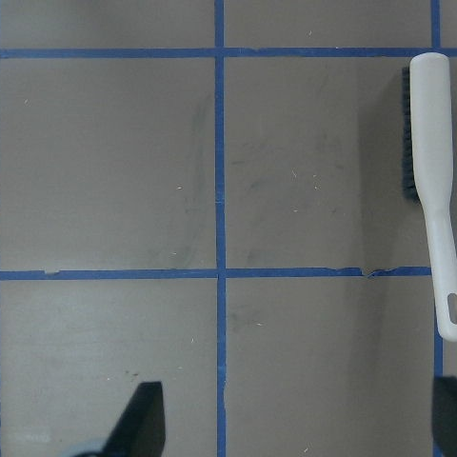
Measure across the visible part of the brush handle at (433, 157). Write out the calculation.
Physical size ≈ 26.8 cm
Endpoints: (427, 54), (446, 339)
Size in the image = √((446 − 427)² + (339 − 54)²) = 286 px
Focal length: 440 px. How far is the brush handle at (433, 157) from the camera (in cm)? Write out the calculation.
Depth = focal length × physical size / size in the image = 440 × 26.8 / 286 = 41.2 cm
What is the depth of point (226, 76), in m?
0.47
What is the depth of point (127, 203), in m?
0.47
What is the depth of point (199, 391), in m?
0.48
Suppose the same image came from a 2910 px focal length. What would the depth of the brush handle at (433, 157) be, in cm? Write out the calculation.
Depth = focal length × physical size / size in the image = 2910 × 26.8 / 286 = 272.7 cm
